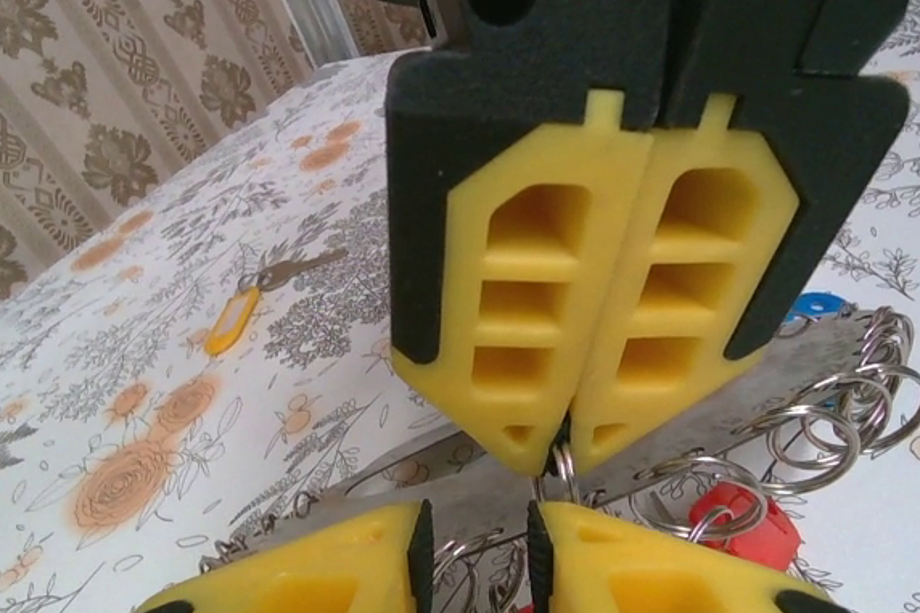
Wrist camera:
### If a cord tied at the lens exactly reached the red-headed silvery key at x=740, y=528, would it be too short for the yellow-headed key at x=235, y=316?
yes

### If the column index for the yellow-headed key at x=235, y=316 were accidentally copied from the red-headed silvery key at x=740, y=528, would it be too large or too small, with columns numbered left to right?
too large

### Looking from the camera, where would a wedge on the yellow-headed key at x=235, y=316 stop it from drifting sideways into the red-headed silvery key at x=740, y=528, right or left?
right

